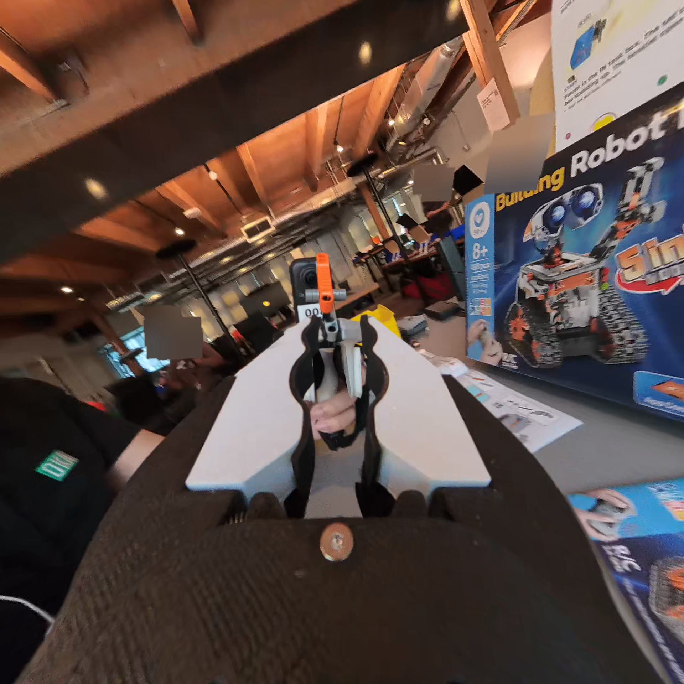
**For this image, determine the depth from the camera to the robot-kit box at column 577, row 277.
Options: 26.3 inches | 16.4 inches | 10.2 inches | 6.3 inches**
10.2 inches

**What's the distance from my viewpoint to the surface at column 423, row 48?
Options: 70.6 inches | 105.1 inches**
105.1 inches

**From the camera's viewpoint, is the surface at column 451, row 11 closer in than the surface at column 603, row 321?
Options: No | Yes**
No

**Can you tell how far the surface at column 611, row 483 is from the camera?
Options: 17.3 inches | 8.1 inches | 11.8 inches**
8.1 inches

